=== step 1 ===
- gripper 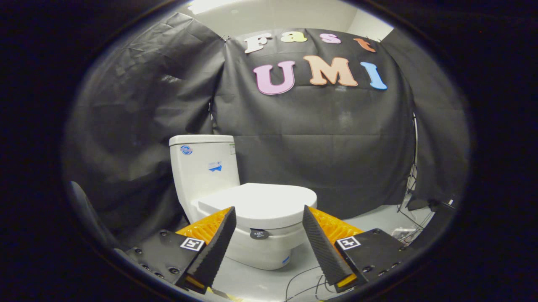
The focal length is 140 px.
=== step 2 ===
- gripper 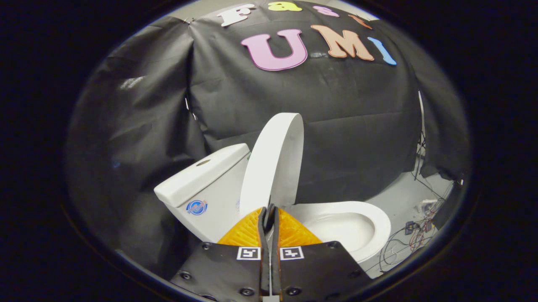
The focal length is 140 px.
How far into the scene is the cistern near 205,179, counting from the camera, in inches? 10.7 inches
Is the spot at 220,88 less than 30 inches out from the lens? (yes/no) yes
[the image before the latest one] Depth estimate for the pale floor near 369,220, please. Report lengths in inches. 27.7 inches
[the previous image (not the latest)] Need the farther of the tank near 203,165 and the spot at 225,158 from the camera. the spot at 225,158
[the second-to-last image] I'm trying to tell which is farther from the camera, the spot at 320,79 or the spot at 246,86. the spot at 246,86
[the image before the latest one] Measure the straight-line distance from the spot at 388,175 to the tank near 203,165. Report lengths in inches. 44.3 inches
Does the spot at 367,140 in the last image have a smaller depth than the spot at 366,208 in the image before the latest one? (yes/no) yes
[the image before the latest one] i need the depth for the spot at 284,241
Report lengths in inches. 11.1 inches
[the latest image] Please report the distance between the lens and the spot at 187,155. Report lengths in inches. 18.7 inches
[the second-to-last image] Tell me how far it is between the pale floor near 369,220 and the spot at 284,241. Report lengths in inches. 33.4 inches
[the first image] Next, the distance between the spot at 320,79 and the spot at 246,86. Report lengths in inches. 19.8 inches
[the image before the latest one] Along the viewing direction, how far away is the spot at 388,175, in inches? 27.8 inches
